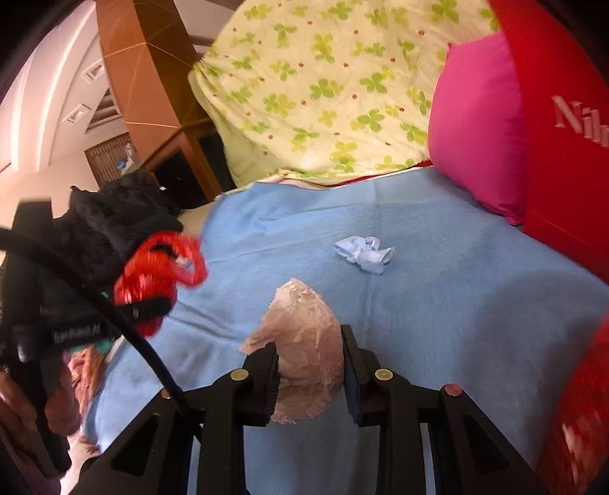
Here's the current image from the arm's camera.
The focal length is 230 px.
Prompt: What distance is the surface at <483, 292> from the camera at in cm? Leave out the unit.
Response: 18.8

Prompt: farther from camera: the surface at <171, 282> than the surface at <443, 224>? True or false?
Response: false

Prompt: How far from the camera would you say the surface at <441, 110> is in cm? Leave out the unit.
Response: 33.2

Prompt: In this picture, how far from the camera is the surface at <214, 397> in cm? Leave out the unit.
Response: 6.3

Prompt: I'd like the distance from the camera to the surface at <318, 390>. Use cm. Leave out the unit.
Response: 9.7

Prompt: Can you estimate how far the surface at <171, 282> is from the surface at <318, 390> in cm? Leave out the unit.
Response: 14.4

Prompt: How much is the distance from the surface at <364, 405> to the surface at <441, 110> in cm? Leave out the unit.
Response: 51.1

